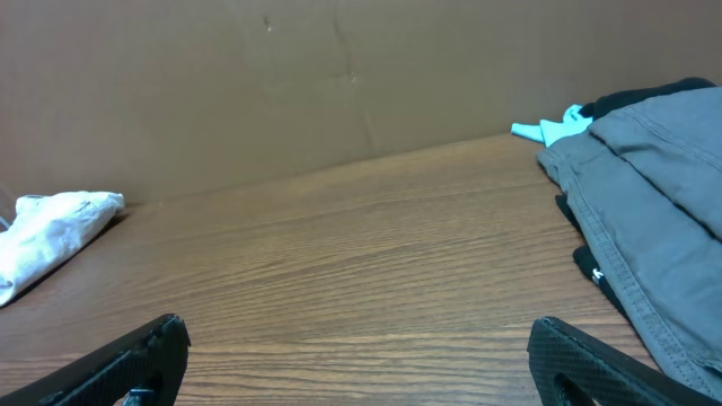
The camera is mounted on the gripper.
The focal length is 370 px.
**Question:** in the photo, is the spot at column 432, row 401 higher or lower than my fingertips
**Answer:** lower

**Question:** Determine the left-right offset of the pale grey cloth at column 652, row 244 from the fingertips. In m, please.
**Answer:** 0.223 right

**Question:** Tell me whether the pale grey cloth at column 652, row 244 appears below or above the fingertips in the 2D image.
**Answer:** above

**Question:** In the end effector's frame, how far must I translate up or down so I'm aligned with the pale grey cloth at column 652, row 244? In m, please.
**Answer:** 0.073 down

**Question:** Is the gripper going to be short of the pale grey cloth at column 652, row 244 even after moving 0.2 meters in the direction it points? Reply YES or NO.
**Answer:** NO

